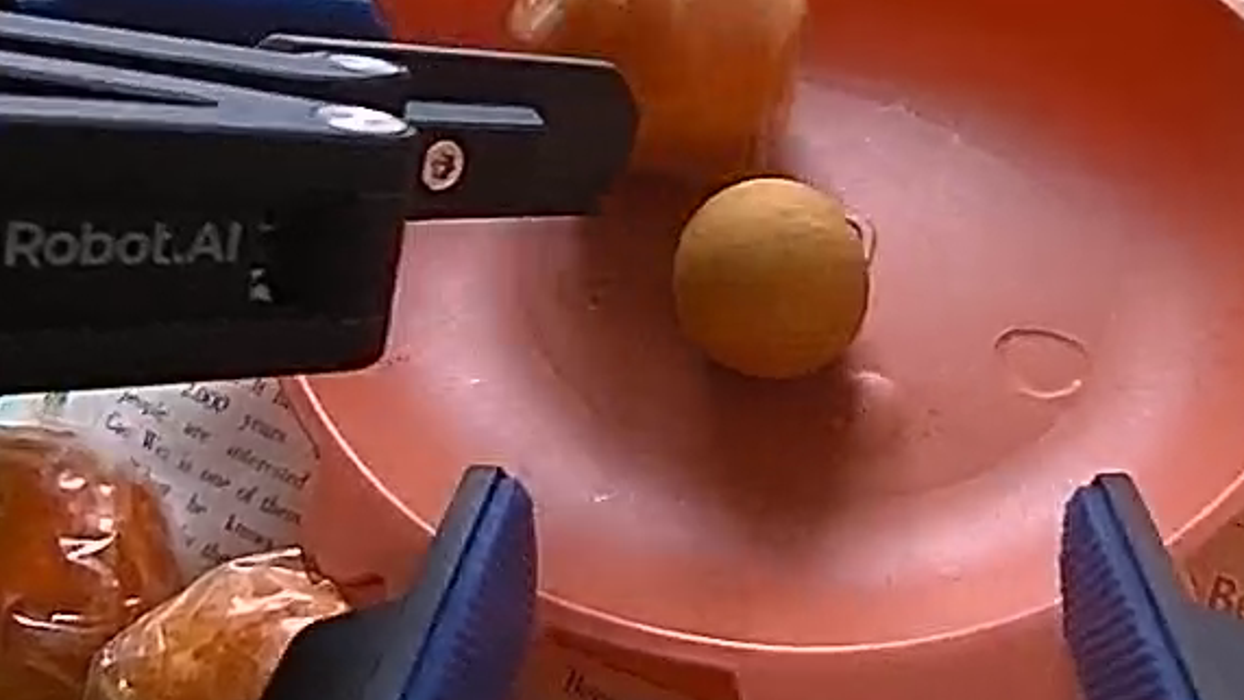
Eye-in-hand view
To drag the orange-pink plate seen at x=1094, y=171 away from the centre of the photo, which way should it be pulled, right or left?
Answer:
right
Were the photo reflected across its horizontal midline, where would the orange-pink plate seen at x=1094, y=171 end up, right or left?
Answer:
right
